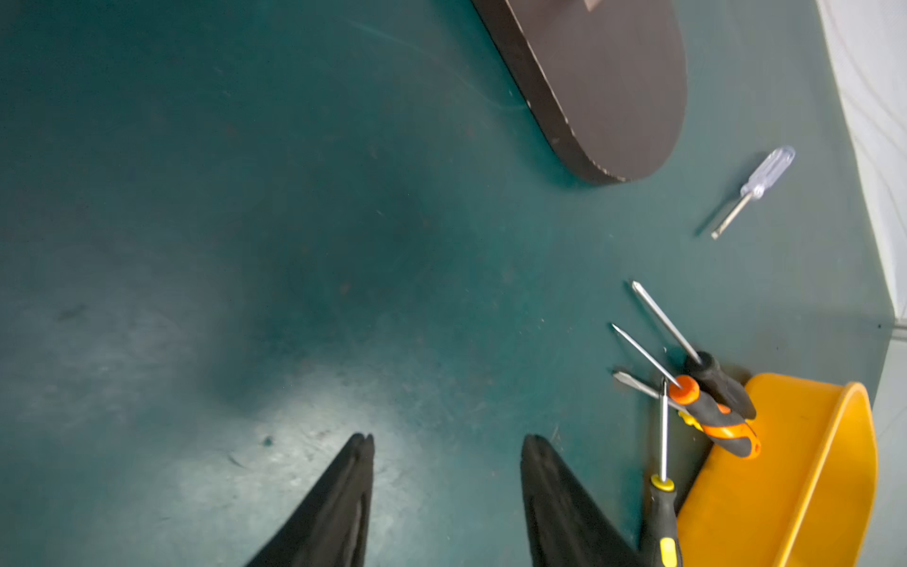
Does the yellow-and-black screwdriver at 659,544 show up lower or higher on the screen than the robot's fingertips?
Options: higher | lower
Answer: lower
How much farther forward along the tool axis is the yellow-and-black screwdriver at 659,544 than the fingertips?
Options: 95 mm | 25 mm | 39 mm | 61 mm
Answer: 61 mm
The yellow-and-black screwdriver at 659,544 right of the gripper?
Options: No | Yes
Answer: Yes
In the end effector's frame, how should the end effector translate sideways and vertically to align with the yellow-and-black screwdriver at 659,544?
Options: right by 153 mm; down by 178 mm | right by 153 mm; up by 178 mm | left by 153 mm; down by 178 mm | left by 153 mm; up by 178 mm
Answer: right by 153 mm; down by 178 mm
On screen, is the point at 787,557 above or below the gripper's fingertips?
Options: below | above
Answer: below
